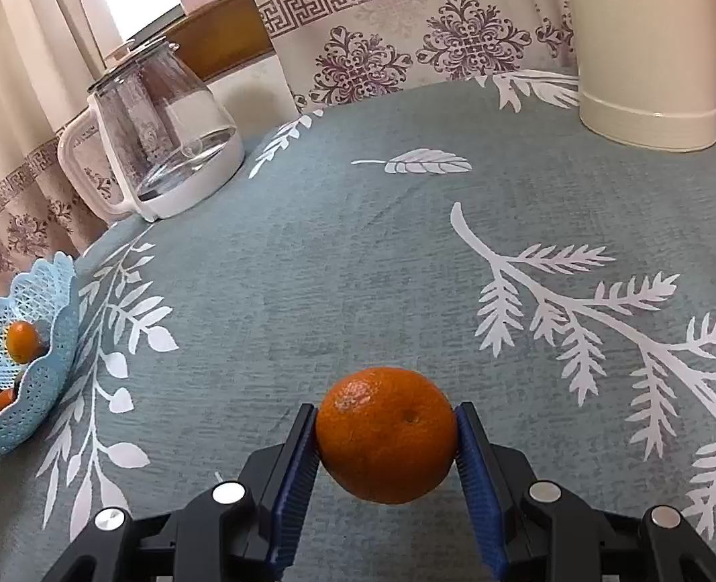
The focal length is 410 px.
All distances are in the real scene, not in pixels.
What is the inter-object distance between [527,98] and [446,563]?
382 mm

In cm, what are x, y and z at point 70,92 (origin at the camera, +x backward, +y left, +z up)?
(-51.8, 49.6, 34.1)

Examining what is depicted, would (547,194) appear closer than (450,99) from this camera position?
Yes

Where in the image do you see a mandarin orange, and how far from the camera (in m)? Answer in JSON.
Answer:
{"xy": [387, 456], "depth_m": 0.098}

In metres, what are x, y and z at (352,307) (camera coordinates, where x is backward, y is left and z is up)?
(-0.207, 0.003, -0.008)

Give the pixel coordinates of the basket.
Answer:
(48, 349)

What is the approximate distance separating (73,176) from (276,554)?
447mm

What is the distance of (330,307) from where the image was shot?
0.213 metres

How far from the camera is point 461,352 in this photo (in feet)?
0.539

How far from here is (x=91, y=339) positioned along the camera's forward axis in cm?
29.2

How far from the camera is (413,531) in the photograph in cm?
11.8

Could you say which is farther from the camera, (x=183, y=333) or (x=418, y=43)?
(x=418, y=43)

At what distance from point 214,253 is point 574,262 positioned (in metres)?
0.247

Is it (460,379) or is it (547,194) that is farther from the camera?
(547,194)

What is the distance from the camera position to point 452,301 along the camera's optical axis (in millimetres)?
185

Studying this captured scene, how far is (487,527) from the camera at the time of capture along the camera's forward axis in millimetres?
71

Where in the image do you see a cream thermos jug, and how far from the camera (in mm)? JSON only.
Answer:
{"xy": [645, 27], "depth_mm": 179}

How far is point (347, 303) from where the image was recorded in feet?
0.694

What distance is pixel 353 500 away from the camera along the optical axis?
134 mm

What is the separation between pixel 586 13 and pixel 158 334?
1.226 feet
